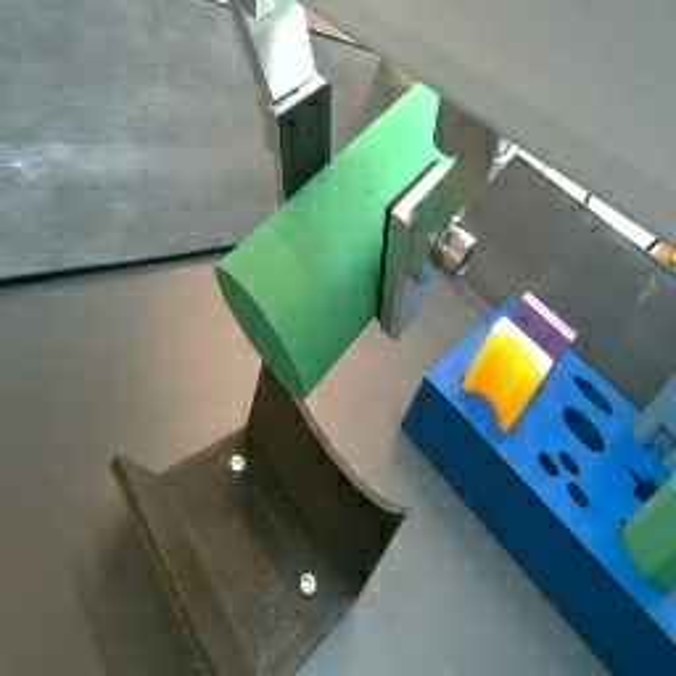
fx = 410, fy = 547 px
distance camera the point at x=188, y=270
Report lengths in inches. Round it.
Roughly 16 inches from the viewpoint.

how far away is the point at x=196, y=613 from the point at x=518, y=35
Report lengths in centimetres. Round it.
Close to 21 centimetres.

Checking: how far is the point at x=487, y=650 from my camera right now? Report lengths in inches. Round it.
Estimated at 11 inches.

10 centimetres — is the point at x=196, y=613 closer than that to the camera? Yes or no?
no

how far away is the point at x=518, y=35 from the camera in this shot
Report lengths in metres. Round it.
The depth is 0.06 metres.

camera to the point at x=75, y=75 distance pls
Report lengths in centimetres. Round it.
The camera is 35 centimetres from the point at x=75, y=75.

